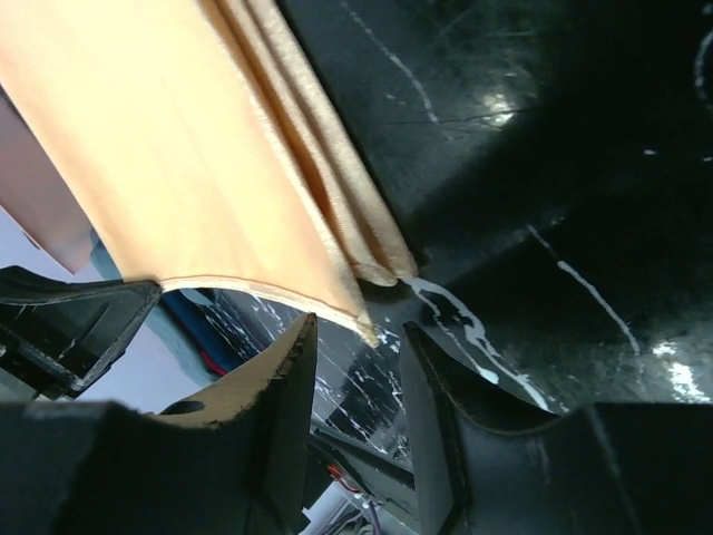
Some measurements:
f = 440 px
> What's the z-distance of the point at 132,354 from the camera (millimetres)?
770 mm
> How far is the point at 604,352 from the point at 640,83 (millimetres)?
60 mm
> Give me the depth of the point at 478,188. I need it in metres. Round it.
0.09 m
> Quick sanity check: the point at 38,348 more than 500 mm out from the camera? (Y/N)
N
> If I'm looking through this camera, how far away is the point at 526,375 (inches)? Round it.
5 in
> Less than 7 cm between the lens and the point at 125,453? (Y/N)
Y
